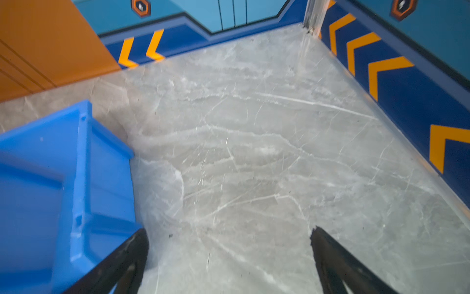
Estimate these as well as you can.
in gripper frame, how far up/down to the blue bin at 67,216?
Go 143 mm down.
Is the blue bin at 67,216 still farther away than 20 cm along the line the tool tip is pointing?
No
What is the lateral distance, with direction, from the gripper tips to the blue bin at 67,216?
Close to 272 mm to the left.
